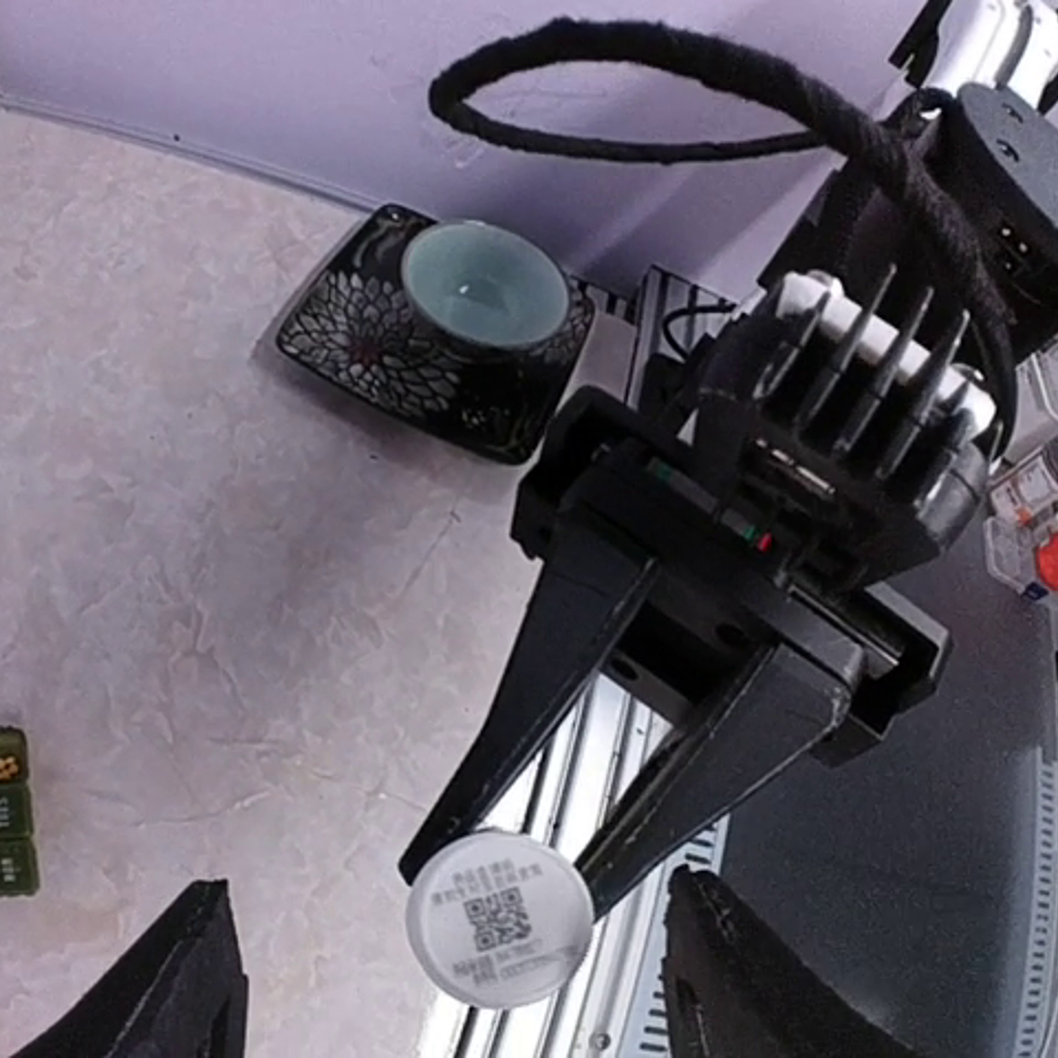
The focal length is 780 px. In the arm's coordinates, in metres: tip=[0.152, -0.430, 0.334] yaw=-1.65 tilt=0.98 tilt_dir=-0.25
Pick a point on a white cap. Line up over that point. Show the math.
White cap: pixel (497, 909)
Spot straight below the gripper: (442, 916)
Offset right in the picture ≈ 0.008 m
Offset up in the picture ≈ 0.001 m
Picture right, in the arm's axes = (cos(yaw), sin(yaw)) = (cos(-1.65), sin(-1.65)) = (-0.079, -0.997)
Picture up, in the arm's axes = (-sin(yaw), cos(yaw)) = (0.997, -0.079)
Move = offset right · picture right + offset up · picture up = 0.008 · (-0.079, -0.997) + 0.001 · (0.997, -0.079) = (0.000, -0.008) m
Target = tip + move = (0.152, -0.430) + (0.000, -0.008) = (0.152, -0.438) m
Distance to move = √(0.000² + (-0.008)²) = 0.008 m
Lined up before the move (within 0.02 m)? 0.008 < 0.02, so yes
